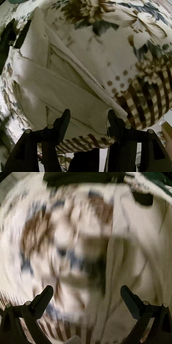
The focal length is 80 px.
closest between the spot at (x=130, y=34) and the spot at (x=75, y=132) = the spot at (x=130, y=34)
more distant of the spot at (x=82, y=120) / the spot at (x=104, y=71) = the spot at (x=82, y=120)
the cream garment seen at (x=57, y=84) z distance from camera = 7.7 in
